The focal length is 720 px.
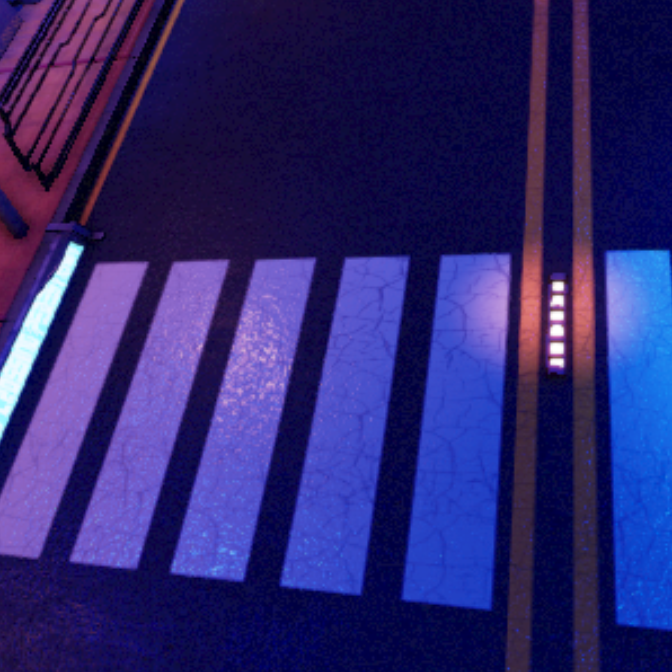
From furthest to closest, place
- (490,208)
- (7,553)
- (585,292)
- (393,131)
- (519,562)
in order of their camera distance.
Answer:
(393,131)
(490,208)
(585,292)
(7,553)
(519,562)

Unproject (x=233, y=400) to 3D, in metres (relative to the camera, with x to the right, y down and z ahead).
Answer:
(-1.05, 0.68, 7.24)

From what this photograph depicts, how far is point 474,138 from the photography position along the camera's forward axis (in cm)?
904

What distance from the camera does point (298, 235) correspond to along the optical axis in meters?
8.56

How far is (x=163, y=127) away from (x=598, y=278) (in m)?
6.24

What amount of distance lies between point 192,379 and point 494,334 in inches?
121

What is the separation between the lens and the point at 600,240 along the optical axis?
772cm

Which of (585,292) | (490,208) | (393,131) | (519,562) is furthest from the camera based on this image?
(393,131)

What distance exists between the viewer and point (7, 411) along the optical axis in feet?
24.8

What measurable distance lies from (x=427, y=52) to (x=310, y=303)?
434 centimetres

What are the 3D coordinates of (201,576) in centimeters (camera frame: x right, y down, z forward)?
(-119, 214, 608)

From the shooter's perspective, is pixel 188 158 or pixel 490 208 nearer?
pixel 490 208

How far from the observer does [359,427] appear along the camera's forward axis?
6.79 m

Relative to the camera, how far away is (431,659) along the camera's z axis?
5349 mm

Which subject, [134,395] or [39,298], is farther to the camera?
[39,298]

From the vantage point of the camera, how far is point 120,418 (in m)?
7.34

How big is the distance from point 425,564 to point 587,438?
71.0 inches

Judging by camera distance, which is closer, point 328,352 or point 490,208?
point 328,352

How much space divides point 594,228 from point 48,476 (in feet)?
20.1

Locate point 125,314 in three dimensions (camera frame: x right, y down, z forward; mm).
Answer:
(-2445, -207, 8269)

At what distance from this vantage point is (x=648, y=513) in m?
5.84

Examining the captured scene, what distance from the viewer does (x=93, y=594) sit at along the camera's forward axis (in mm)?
6133

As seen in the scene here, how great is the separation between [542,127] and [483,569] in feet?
17.8
